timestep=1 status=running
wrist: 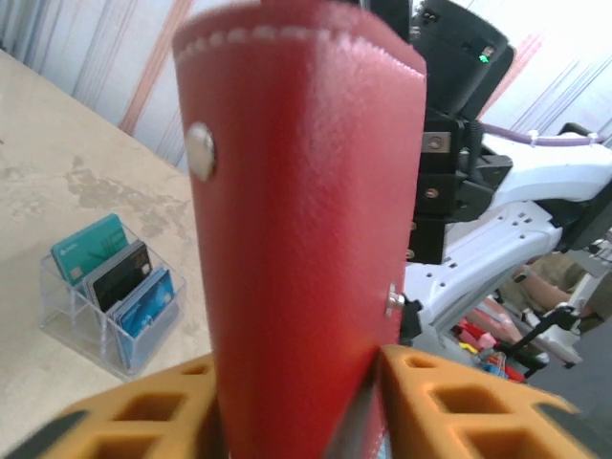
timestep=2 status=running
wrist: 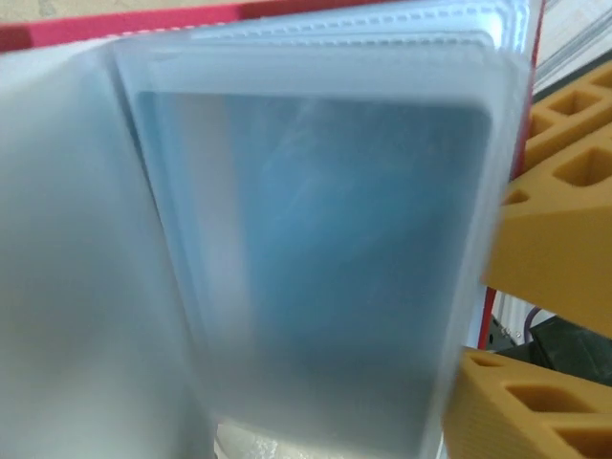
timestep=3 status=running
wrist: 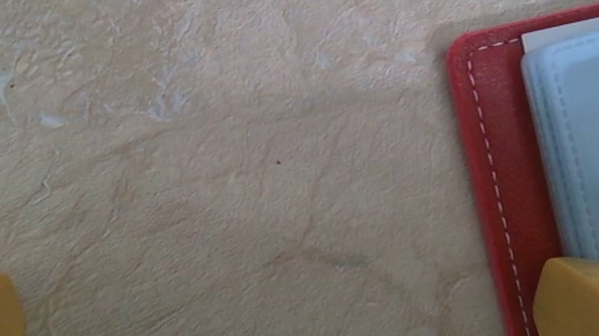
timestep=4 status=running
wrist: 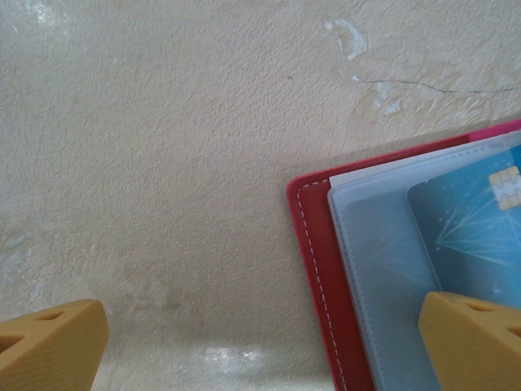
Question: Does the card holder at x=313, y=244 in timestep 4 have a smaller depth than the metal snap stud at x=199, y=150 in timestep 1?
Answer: No.

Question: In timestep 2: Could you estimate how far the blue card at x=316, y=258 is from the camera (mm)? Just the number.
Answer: 79

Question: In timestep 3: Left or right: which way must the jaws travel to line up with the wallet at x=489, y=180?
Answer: right

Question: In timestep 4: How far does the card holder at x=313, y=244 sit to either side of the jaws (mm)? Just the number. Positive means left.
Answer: -17

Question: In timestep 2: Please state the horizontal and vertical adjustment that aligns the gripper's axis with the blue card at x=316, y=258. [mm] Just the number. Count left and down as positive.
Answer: (-2, -31)

